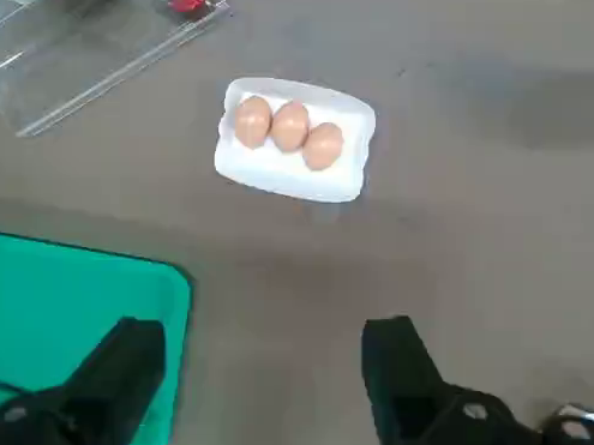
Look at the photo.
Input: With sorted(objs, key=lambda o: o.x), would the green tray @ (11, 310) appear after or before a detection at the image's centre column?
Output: before
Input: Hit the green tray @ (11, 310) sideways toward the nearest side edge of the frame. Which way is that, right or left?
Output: left
